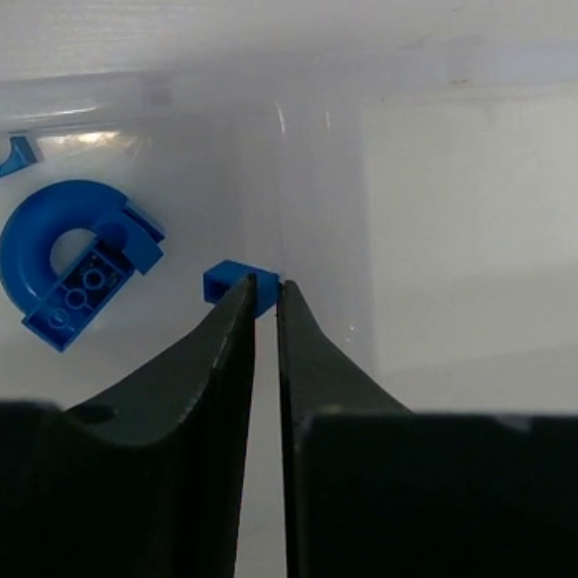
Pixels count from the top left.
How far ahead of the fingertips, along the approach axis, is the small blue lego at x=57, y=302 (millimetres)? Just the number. 23
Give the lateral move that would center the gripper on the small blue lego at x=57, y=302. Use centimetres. 7 left
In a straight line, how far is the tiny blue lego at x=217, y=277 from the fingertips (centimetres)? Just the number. 5
